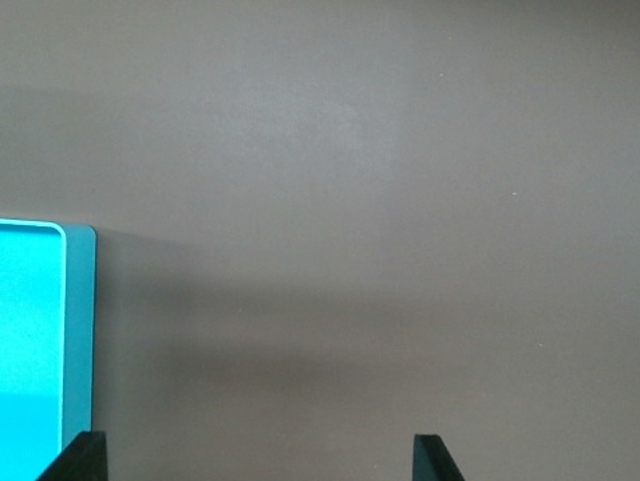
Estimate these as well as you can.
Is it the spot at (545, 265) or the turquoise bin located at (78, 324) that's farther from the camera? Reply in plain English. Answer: Between the spot at (545, 265) and the turquoise bin located at (78, 324), the one lying at greater depth is the spot at (545, 265).
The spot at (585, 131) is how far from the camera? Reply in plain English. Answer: The depth of the spot at (585, 131) is 0.575 meters.
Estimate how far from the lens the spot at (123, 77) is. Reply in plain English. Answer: Along the camera's viewing axis, the spot at (123, 77) is 0.537 meters out.
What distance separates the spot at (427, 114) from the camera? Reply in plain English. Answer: The spot at (427, 114) is at a depth of 0.562 meters.
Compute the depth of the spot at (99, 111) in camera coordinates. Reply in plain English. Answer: From the lens, the spot at (99, 111) is about 0.539 meters away.
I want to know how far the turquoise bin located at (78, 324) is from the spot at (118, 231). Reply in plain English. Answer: Measured point to point, the turquoise bin located at (78, 324) and the spot at (118, 231) are 0.109 meters apart.
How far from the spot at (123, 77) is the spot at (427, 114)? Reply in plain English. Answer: The estimated distance from the spot at (123, 77) to the spot at (427, 114) is 0.324 meters.
